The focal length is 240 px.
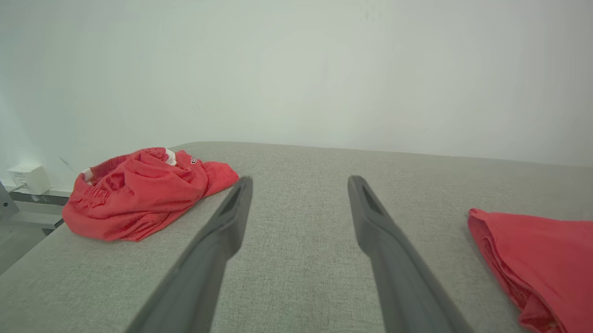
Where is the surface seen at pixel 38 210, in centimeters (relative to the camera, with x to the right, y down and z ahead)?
(-80.3, 13.5, 69.7)

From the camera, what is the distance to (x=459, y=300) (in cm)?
19.1

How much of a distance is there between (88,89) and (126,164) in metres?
0.57

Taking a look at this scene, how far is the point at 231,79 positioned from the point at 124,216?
44.1cm

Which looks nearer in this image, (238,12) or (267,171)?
(267,171)

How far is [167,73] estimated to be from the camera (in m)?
0.60

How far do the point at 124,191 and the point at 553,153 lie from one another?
0.95m

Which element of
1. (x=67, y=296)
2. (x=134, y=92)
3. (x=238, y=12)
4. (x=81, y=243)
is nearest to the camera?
(x=67, y=296)

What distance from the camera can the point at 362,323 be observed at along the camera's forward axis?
7.01 inches

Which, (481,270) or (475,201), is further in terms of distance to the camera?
(475,201)

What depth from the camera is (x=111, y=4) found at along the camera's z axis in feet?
1.80

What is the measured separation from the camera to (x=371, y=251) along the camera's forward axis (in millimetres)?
82

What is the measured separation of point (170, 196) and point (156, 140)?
0.51 m

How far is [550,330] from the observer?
6.07 inches

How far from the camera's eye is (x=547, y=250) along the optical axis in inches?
7.98

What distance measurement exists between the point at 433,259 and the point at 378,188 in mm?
120

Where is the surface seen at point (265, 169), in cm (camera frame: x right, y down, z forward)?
(-4.8, 0.5, 37.6)

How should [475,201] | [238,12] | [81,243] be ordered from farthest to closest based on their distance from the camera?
1. [238,12]
2. [475,201]
3. [81,243]

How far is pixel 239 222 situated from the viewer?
3.35 inches

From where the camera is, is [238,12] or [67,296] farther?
[238,12]

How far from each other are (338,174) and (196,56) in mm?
467

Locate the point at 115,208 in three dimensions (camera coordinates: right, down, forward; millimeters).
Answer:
(-191, 44, 245)

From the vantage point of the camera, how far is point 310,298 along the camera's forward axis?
19.4 cm
